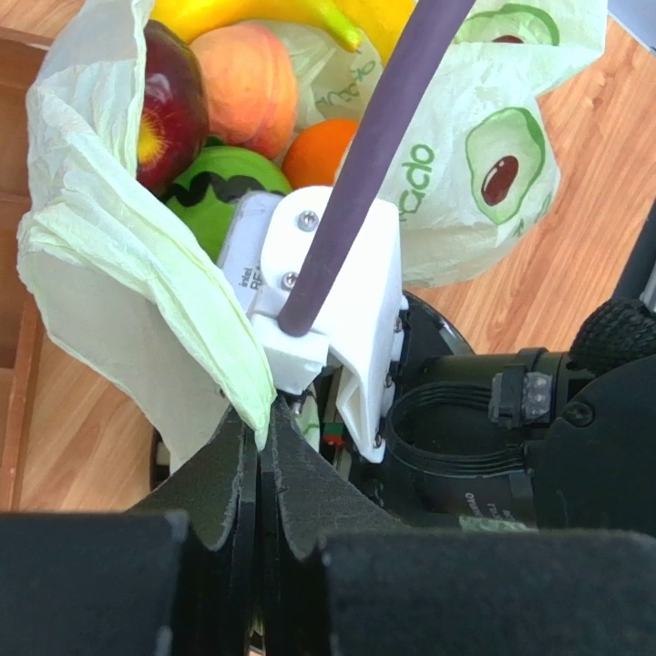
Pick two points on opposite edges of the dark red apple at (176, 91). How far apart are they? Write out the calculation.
True span ≈ 6.3 cm
Opposite edges: (171, 182), (179, 38)
Span in the image = √((179 - 171)² + (182 - 38)²) = 144 px
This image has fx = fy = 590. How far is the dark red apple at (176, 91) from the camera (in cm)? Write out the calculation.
Distance = focal length × true span / span in the image = 590 × 6.3 / 144 = 25.8 cm
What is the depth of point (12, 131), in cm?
33.4
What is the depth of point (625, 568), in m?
0.033
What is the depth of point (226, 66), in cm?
30.0
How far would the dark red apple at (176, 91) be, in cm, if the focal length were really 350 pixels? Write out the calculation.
Distance = focal length × true span / span in the image = 350 × 6.3 / 144 = 15.3 cm
